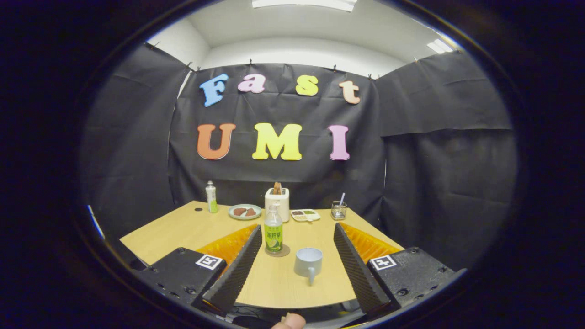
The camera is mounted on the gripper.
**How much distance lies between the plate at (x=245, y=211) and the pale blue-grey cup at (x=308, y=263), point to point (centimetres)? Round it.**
About 60 cm.

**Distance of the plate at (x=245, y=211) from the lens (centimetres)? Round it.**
Approximately 80 cm.

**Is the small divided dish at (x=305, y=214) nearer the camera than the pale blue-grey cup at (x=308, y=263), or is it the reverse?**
It looks like the pale blue-grey cup is nearer.

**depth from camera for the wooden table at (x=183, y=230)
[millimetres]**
That's 443 mm.

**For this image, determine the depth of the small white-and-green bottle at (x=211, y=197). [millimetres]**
Close to 735 mm.

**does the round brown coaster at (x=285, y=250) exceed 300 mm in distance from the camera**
Yes

